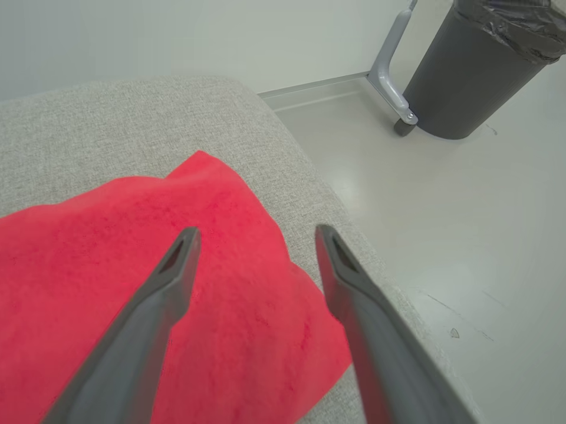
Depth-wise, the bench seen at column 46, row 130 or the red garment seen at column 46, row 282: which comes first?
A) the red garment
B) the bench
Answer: A
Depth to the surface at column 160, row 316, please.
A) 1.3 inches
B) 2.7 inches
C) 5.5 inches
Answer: B
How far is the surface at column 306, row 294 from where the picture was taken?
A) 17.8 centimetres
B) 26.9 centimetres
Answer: A
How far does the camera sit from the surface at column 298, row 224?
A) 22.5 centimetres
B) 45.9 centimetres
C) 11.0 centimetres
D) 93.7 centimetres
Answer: A
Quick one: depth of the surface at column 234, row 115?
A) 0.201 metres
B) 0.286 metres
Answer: B
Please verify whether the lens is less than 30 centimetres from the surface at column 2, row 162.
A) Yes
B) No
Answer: A
